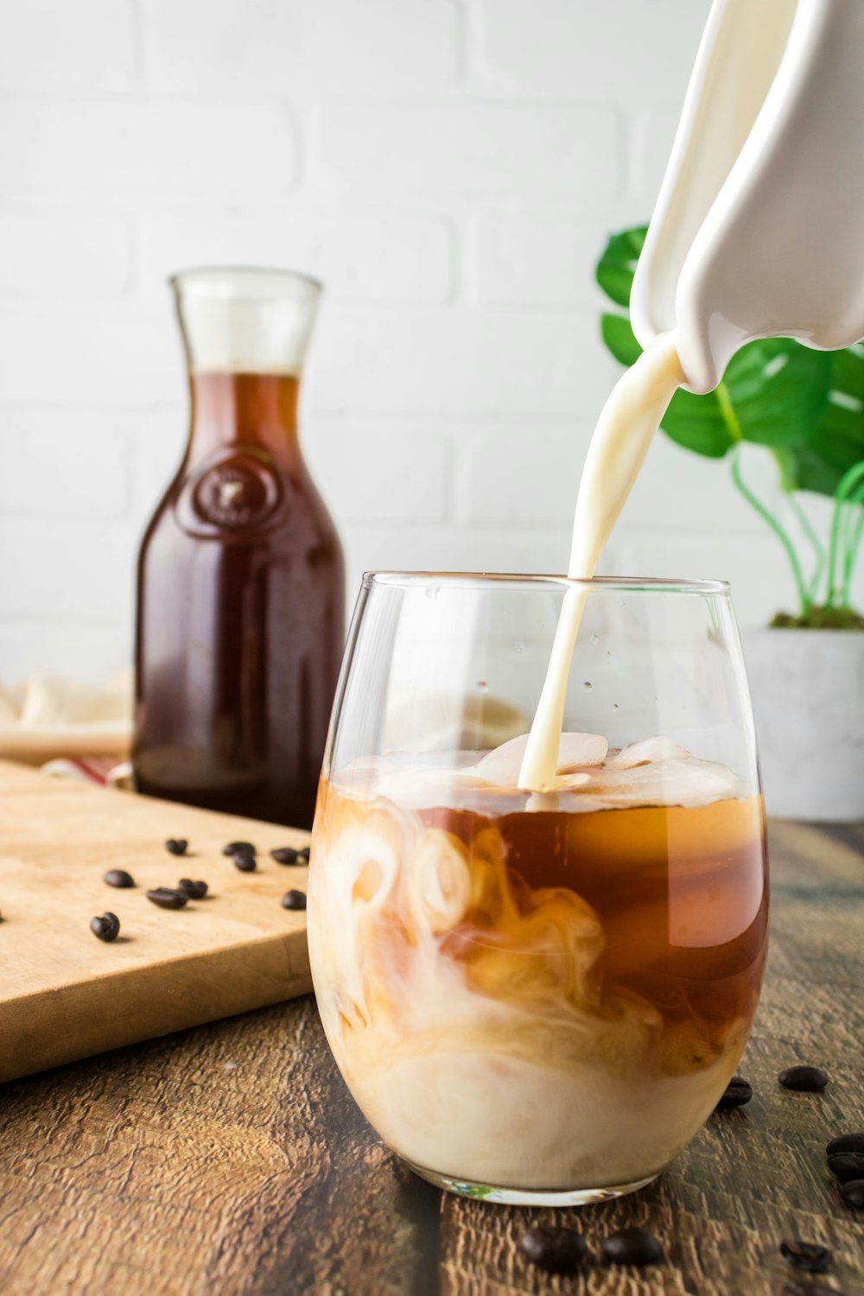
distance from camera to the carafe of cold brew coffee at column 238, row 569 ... 70.9 cm.
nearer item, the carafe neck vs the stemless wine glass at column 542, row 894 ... The stemless wine glass.
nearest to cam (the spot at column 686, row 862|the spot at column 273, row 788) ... The spot at column 686, row 862.
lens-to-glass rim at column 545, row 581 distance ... 37.9 cm.
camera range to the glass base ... 38.1 cm.
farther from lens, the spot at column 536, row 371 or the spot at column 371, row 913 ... The spot at column 536, row 371.
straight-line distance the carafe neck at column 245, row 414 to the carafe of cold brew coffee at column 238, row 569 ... 6.6 cm.
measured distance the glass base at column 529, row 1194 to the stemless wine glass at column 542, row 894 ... 6.3 cm.
